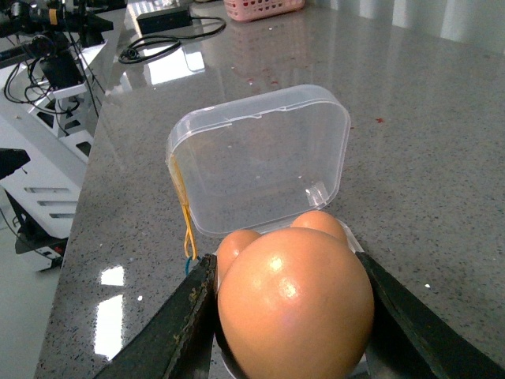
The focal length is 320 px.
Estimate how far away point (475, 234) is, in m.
0.248
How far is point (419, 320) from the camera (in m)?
0.068
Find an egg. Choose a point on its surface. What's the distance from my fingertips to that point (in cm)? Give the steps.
Where the fingertips would meet: pixel (277, 264), depth: about 10.0 cm
Egg: pixel (295, 296), depth: about 6.9 cm
Ahead = object depth - fingertip depth = 6.9 - 10.0 = -3.1 cm
Right of the fingertips: about 0.1 cm
Down from the fingertips: about 0.0 cm
Straight-line distance = sqrt(ahead^2 + right^2 + down^2) = sqrt((-3.1)^2 + 0.1^2 + 0.0^2) = 3.1 cm
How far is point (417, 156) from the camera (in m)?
0.338
